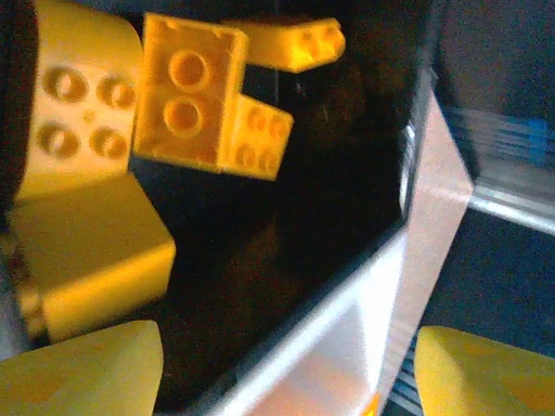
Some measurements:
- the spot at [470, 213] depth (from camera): 0.705 m.
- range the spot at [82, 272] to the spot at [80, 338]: 0.040 m.
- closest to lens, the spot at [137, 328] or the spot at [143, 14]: The spot at [137, 328].
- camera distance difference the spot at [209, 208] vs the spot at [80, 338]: 0.124 m.
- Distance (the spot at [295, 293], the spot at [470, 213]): 0.634 m.
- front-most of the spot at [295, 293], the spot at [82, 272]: The spot at [82, 272].
